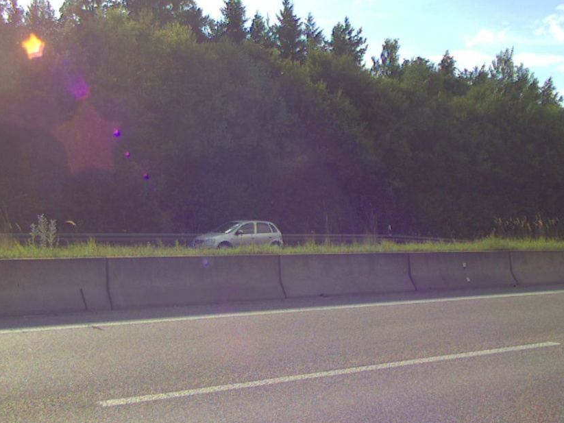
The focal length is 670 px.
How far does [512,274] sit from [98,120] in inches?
997

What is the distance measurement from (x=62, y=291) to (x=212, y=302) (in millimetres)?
2419

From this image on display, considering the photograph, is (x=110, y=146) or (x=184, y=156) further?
(x=184, y=156)

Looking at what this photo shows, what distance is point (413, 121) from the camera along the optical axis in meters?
46.6

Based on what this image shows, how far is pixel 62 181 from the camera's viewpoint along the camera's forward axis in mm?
34202

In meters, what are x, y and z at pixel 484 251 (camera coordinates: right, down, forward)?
(4.62, 0.91, 16.67)

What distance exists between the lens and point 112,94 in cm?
3242

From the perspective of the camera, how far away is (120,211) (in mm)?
33374

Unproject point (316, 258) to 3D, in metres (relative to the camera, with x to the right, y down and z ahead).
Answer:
(0.63, 0.88, 13.41)

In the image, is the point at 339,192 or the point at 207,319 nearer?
the point at 207,319

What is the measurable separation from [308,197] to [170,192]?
380 inches

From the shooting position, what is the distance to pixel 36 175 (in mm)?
32207

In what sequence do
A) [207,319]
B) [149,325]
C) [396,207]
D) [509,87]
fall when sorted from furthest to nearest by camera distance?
[509,87] → [396,207] → [207,319] → [149,325]

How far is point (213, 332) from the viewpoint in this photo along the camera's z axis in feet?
27.3

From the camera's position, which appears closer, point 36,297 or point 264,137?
point 36,297

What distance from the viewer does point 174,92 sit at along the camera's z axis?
3663 cm

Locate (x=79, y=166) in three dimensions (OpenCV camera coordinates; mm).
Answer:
(-10166, -2164, 32829)

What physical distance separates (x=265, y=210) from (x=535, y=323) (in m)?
30.2

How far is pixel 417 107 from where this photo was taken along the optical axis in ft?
152

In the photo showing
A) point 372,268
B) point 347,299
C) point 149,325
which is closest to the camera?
point 149,325

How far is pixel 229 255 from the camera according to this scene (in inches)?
476

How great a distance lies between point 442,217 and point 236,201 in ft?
57.2

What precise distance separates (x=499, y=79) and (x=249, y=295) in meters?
52.0
